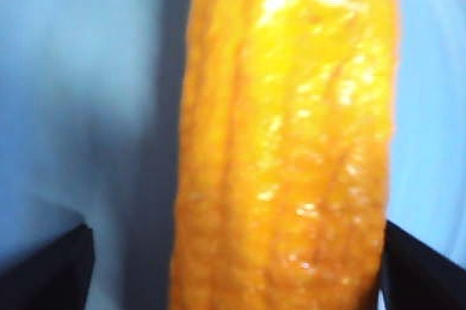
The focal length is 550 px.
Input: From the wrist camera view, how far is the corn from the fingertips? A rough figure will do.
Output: 26 millimetres.
